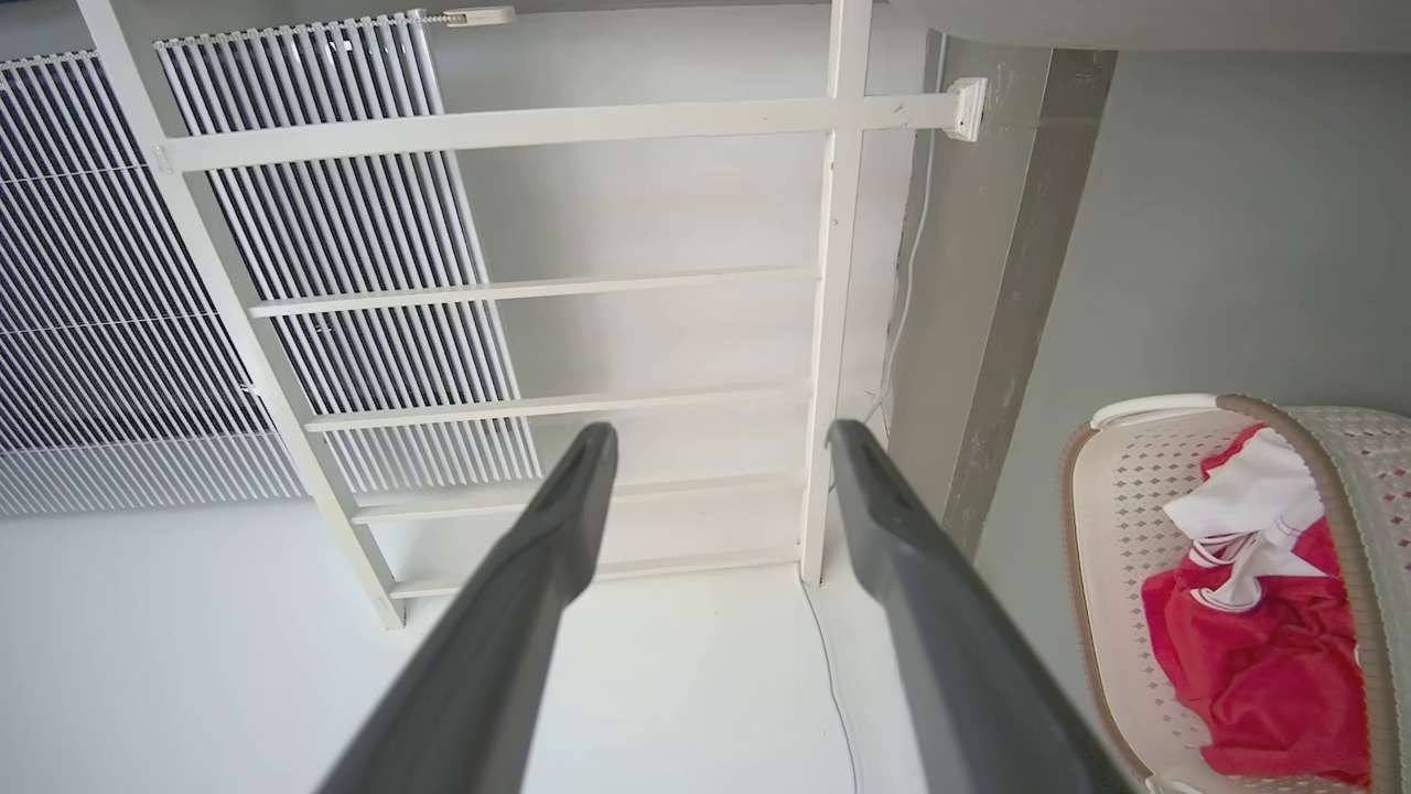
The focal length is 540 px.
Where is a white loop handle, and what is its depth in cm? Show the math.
Position in the image: (1143, 409)
Endpoints: (1093, 418), (1216, 397)
Size in the image = sqrt((1216 - 1093)^2 + (418 - 397)^2) = 125 px
Real size: about 8.8 cm
Distance = focal length * real size / size in the image = 540 * 8.8 / 125 = 38.0 cm
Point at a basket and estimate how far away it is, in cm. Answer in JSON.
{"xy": [1133, 455], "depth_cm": 44.3}
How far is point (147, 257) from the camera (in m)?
0.82
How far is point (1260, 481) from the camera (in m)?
0.37
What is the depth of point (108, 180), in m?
0.75
